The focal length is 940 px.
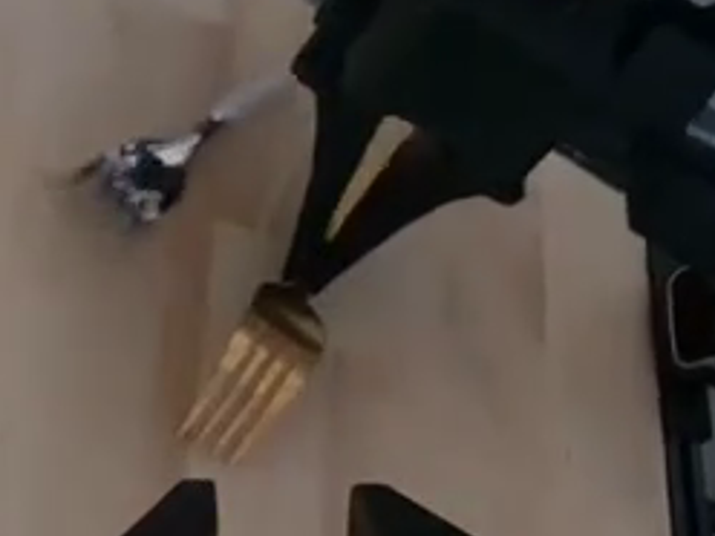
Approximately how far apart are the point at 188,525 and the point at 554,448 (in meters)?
0.28

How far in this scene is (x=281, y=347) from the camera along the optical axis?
0.28 metres

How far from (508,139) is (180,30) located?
149 millimetres

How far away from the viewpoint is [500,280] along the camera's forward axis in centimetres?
37.0

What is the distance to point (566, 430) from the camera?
0.36m

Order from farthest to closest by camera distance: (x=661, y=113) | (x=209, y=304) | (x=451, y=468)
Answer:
(x=451, y=468) → (x=209, y=304) → (x=661, y=113)

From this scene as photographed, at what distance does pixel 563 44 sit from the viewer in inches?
8.92

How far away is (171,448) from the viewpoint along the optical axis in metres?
0.27

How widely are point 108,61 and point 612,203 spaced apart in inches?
8.85

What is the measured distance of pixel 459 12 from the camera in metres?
0.22

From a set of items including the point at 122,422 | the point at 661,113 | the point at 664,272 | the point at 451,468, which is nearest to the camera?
the point at 661,113

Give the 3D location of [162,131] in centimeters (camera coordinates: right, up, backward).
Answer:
(-6.6, 4.6, -31.3)

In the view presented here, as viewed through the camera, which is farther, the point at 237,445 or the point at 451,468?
the point at 451,468

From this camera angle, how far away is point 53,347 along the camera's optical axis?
26.1 centimetres

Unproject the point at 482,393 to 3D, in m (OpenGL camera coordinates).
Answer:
(0.044, -0.045, -0.343)

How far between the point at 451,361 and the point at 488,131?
0.409ft

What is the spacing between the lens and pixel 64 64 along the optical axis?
11.90 inches

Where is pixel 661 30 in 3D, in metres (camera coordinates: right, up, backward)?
(0.067, 0.053, -0.231)

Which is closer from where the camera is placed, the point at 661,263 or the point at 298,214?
the point at 298,214

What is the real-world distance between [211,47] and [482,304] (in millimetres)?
136

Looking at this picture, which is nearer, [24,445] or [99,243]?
[24,445]

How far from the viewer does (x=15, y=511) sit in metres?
0.24

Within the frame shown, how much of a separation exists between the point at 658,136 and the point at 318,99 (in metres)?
0.10
